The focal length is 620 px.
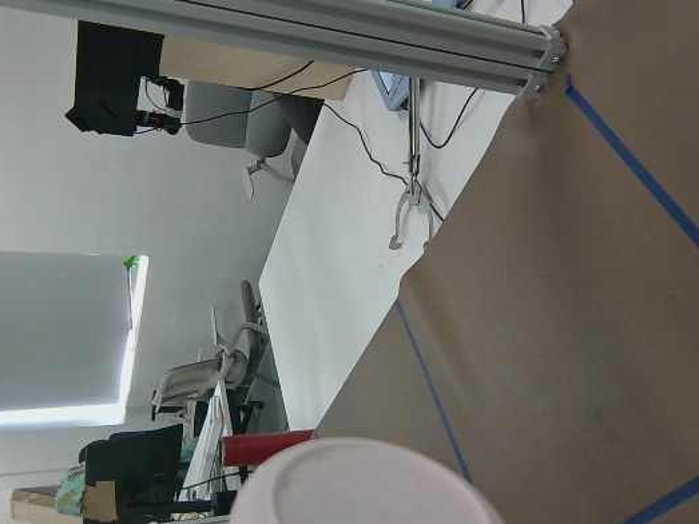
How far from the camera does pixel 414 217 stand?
106.8 centimetres

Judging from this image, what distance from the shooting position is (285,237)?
1669 millimetres

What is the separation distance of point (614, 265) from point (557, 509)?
9.69 inches

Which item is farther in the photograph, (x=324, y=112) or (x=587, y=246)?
(x=324, y=112)

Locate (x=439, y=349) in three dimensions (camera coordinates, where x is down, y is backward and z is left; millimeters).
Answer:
(113, -802, -115)

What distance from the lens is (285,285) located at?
165.7 cm

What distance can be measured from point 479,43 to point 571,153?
0.455 ft

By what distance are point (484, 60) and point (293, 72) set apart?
2.449 feet

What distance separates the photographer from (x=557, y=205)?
24.39 inches

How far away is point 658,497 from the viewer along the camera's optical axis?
511 millimetres

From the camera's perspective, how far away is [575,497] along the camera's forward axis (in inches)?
23.22

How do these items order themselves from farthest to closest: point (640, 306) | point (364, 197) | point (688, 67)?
point (364, 197), point (640, 306), point (688, 67)

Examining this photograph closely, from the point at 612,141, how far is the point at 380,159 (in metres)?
0.653

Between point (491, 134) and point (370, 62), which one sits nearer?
point (370, 62)

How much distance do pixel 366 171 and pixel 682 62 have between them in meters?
0.770

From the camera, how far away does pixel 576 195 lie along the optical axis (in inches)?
23.55

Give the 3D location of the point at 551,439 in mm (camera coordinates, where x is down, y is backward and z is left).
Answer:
(175, -620, -199)

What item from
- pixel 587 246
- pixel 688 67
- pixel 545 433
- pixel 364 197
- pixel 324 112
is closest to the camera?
pixel 688 67

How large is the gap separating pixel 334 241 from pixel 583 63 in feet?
2.726

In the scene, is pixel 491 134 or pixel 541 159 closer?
pixel 541 159

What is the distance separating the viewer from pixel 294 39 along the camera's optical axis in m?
0.516

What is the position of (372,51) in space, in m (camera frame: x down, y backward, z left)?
(-0.186, -0.544, -0.020)

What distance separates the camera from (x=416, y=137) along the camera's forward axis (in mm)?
1013
